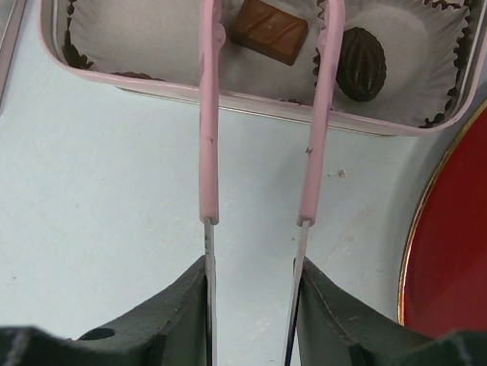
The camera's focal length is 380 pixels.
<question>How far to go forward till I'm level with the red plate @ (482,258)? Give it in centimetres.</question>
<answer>About 3.6 centimetres.</answer>
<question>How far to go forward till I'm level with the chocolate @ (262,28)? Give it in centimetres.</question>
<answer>About 10.6 centimetres.</answer>
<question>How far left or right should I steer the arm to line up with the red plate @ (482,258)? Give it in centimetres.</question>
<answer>From here, 13.0 centimetres right.</answer>
